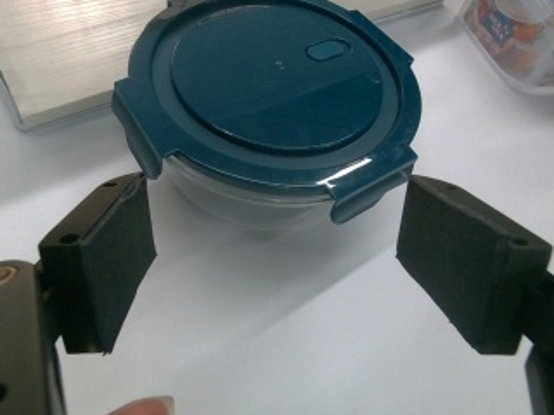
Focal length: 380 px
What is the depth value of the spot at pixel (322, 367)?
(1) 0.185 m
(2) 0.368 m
1
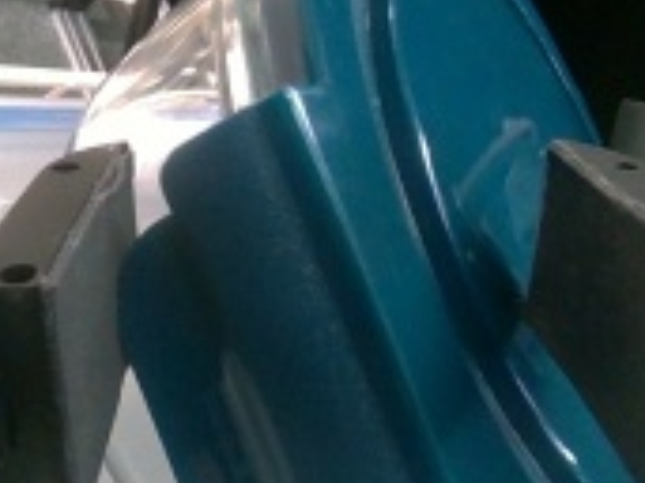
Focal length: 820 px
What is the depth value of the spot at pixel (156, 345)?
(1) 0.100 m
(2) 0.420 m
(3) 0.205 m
1
